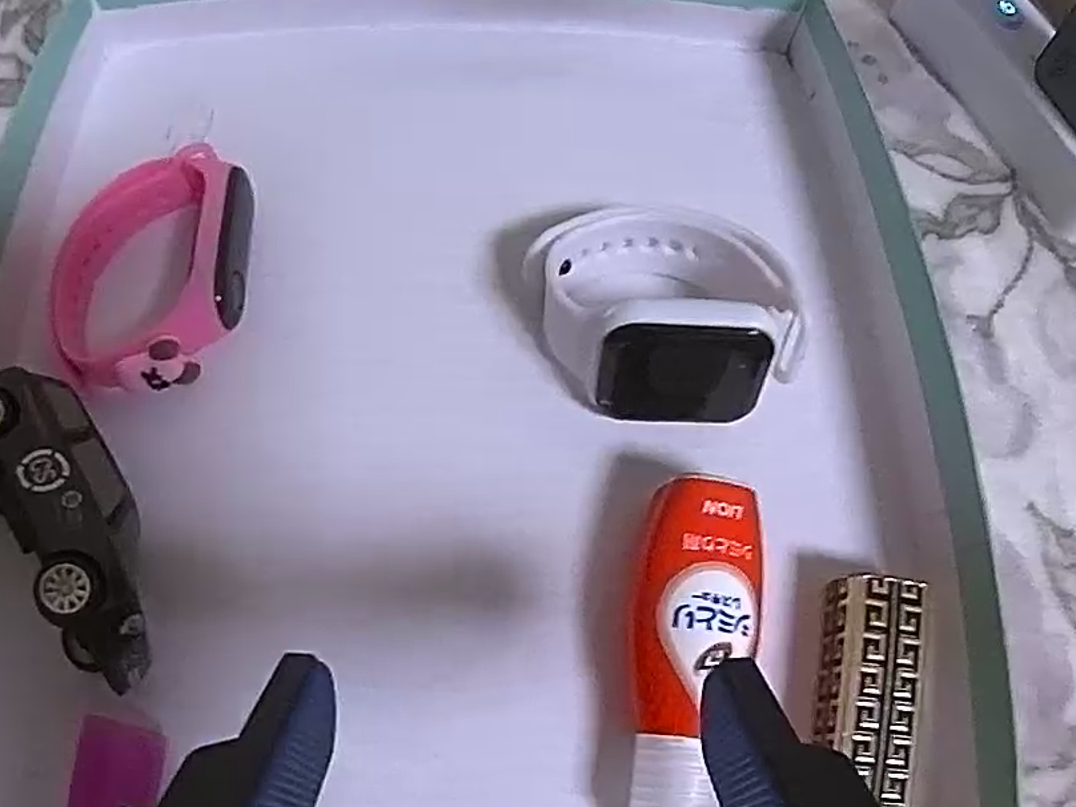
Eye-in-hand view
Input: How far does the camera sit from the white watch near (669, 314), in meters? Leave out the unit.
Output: 0.160
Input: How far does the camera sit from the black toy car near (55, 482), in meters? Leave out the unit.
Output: 0.143
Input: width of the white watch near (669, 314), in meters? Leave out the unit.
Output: 0.055
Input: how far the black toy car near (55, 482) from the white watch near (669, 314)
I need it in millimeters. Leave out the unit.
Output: 126
